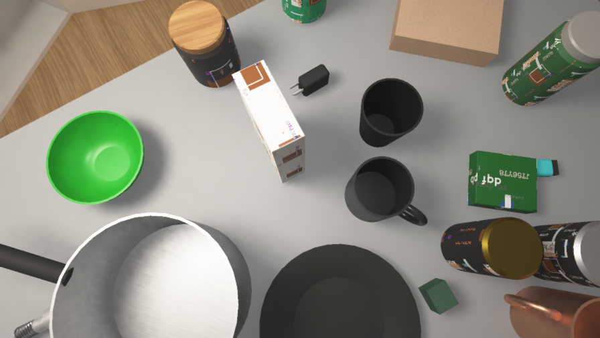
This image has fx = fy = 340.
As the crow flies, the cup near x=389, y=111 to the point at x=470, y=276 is 25.8 cm.
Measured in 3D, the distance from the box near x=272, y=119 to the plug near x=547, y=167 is 41.3 cm.
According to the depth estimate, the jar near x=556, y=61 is 42.3 cm from the camera.
